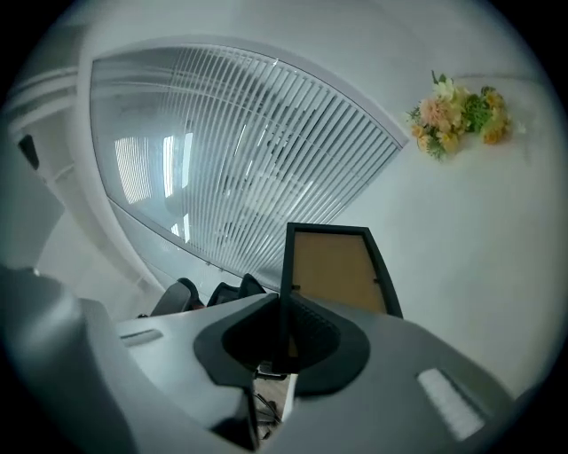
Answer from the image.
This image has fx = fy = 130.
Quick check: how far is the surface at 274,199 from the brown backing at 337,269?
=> About 417mm.
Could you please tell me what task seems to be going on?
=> Handling a picture frame
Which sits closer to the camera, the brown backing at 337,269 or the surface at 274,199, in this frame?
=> The brown backing at 337,269.
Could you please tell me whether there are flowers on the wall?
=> Yes, there are flowers on the wall.
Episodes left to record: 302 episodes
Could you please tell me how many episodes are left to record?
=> 302 episodes
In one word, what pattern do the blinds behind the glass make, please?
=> Stripes
